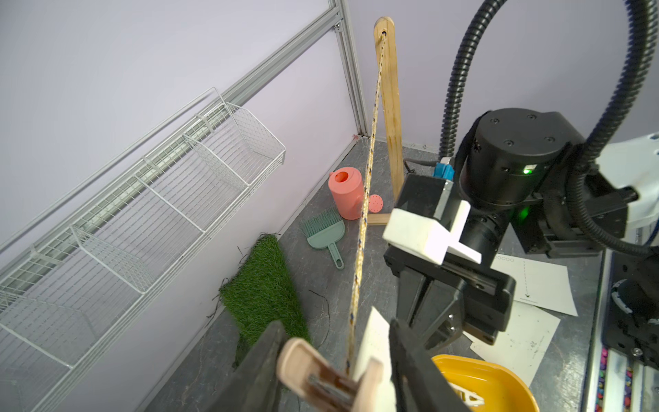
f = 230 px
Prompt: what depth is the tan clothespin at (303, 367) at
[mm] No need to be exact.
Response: Roughly 79 millimetres

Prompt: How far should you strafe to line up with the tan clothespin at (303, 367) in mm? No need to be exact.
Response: Left by 10 millimetres

